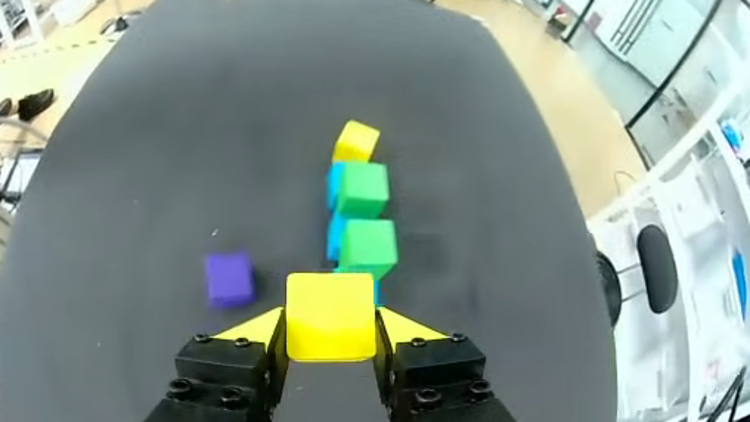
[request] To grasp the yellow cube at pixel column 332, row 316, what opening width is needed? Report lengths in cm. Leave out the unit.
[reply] 2.8
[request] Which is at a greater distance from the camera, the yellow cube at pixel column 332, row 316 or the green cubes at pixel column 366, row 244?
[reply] green cubes
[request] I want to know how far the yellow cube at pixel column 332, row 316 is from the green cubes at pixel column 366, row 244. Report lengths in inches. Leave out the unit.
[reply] 3.9
